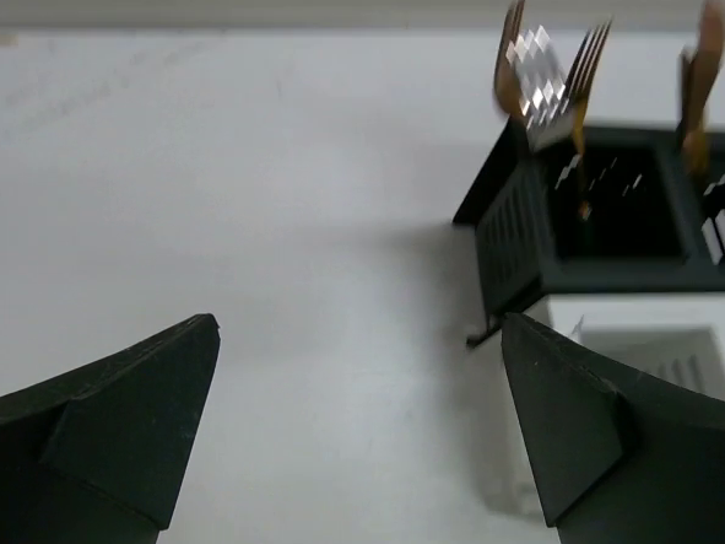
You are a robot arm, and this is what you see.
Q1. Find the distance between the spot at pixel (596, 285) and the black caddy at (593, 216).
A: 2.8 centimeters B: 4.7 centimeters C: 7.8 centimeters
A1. C

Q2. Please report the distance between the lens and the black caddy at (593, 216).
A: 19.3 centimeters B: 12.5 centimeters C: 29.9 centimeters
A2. C

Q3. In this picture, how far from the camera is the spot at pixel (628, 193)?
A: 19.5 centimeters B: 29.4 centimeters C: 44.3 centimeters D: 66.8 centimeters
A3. B

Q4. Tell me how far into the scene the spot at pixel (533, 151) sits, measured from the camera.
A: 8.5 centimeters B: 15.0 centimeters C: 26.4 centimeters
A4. C

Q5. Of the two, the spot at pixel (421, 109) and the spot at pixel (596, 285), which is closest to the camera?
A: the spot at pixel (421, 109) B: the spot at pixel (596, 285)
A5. B

